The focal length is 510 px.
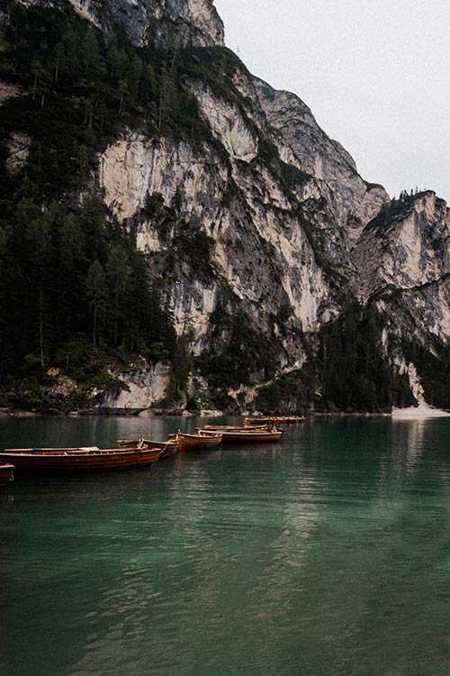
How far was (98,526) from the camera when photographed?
839 inches

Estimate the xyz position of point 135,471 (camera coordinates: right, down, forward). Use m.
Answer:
(-6.37, 9.50, 36.31)

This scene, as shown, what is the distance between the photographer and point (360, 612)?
13.6m

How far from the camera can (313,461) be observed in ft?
149

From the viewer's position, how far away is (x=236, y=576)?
1608cm

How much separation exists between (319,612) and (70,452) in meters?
23.4

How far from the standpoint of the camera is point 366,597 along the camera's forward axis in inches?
576

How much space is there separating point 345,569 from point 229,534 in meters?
5.35

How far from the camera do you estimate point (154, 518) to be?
2316cm

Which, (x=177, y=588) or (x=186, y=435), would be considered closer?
(x=177, y=588)

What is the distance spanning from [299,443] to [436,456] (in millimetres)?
15861

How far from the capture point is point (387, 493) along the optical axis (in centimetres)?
3131

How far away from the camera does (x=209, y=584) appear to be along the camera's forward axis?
50.3 ft

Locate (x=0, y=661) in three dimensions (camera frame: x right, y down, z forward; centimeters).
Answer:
(-466, 670, 1061)

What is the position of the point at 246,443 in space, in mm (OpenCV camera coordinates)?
(2449, 12245, 59156)

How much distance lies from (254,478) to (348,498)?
833cm

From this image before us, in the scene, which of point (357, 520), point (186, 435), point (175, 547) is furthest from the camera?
point (186, 435)

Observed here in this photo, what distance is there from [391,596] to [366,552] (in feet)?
14.1

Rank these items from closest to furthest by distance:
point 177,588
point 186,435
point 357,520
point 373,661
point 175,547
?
point 373,661 < point 177,588 < point 175,547 < point 357,520 < point 186,435

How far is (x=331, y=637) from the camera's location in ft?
39.5

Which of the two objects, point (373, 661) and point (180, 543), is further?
point (180, 543)

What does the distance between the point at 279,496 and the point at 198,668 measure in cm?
1946
